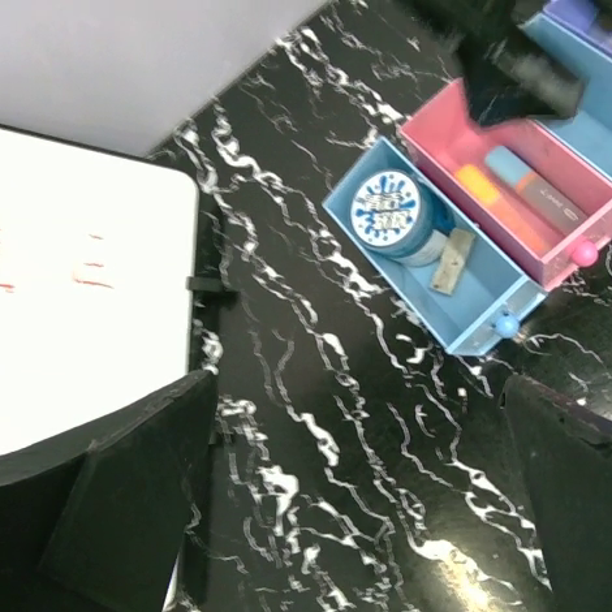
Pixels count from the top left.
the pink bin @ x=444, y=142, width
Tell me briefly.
About 82 millimetres across.
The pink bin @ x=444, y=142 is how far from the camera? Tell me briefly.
Somewhere near 462 millimetres.
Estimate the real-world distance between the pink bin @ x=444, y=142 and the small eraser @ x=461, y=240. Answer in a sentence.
That's roughly 101 millimetres.
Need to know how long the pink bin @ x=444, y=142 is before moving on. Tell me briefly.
Estimated 178 millimetres.
